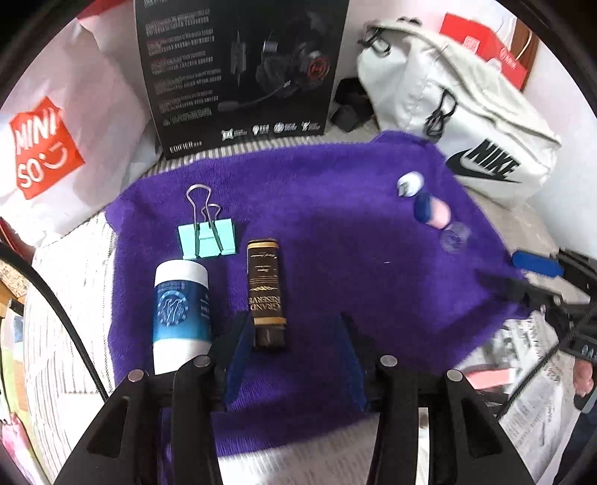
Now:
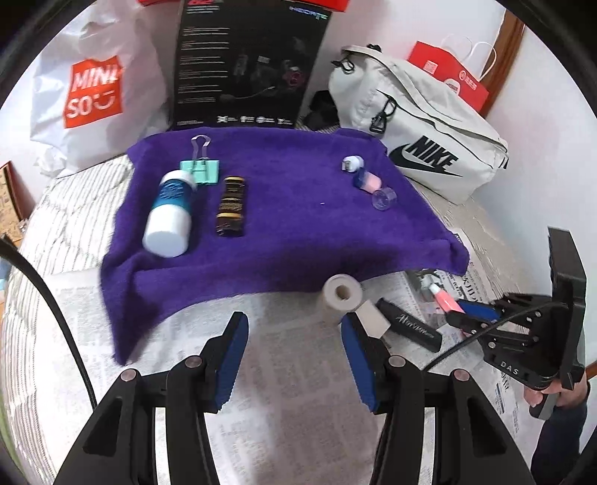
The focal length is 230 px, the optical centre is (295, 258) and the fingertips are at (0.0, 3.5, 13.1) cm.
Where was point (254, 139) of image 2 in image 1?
[275, 167]
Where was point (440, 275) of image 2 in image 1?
[510, 326]
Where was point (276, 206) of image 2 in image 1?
[327, 282]
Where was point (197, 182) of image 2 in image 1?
[208, 258]
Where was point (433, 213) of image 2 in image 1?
[508, 250]
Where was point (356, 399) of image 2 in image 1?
out of view
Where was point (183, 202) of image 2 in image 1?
[193, 325]
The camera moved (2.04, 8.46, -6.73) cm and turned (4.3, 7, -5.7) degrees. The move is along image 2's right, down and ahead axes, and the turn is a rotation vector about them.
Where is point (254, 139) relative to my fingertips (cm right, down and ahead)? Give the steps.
In image 1: (275, 167)
Lens distortion: too large to triangulate
Depth by eye ≈ 26.5 cm
Right of the camera ≈ -5.3 cm
Down from the camera ≈ -15.4 cm
Offset = (right, down, depth) - fingertips = (-5.3, -15.4, 26.5) - (0.0, 3.5, 13.1) = (-5.3, -18.9, 13.4) cm
Between the fingers? no
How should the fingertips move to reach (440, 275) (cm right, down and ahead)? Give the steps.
In image 1: (510, 326)
Lens distortion: too large to triangulate
Depth by eye ≈ 24.0 cm
Right of the camera ≈ 17.9 cm
Down from the camera ≈ 2.1 cm
Offset = (right, down, depth) - fingertips = (17.9, 2.1, 24.0) - (0.0, 3.5, 13.1) = (17.9, -1.4, 10.9) cm
Between the fingers? no
